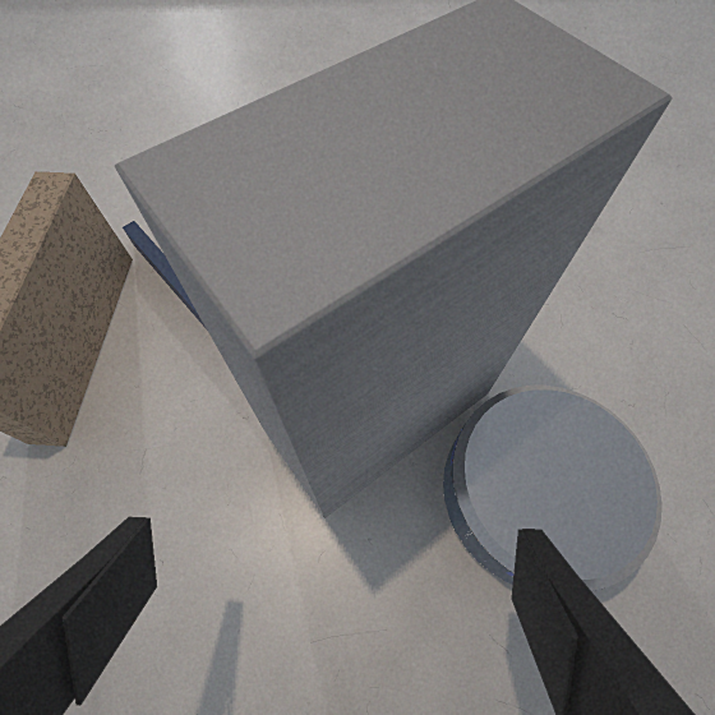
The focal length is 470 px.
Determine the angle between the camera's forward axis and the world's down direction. 27°
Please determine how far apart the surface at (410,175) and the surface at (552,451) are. 15 centimetres
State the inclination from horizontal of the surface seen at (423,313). 90°
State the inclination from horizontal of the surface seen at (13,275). 0°
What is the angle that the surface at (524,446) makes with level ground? 0°
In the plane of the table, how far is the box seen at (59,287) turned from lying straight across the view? 86°
